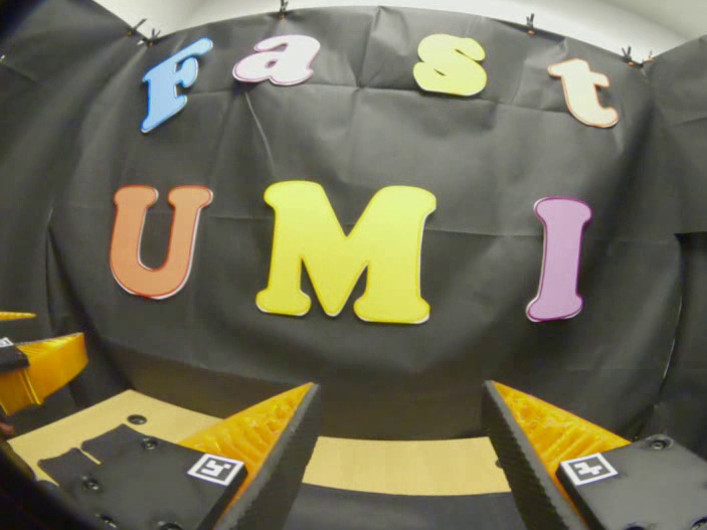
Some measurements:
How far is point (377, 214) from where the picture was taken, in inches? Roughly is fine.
Somewhere near 25 inches.
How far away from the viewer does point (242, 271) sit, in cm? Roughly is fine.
That's 64 centimeters.
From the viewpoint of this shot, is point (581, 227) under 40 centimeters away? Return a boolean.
False
